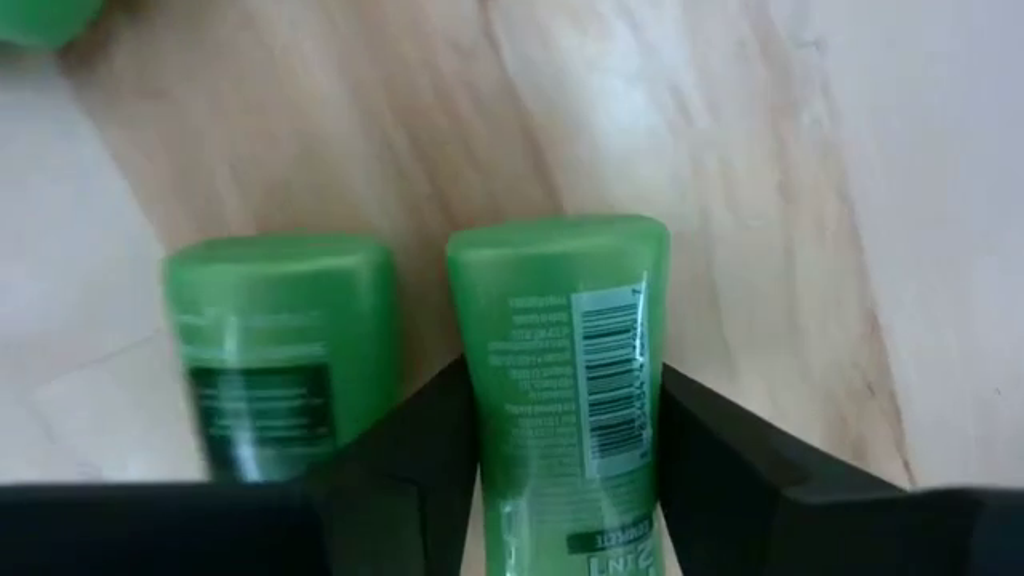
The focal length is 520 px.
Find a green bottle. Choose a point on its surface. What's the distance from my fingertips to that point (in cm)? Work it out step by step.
Where the fingertips would meet: at (565, 380), depth: about 10.9 cm
Green bottle: at (564, 384), depth: about 8.1 cm
Ahead = object depth - fingertip depth = 8.1 - 10.9 = -2.8 cm
Right of the fingertips: about -0.3 cm
Down from the fingertips: about -0.4 cm
Total distance = sqrt(ahead^2 + right^2 + down^2) = sqrt((-2.8)^2 + (-0.3)^2 + (-0.4)^2) = 2.8 cm
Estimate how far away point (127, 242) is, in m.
0.10
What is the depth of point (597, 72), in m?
0.10
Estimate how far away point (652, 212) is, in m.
0.10
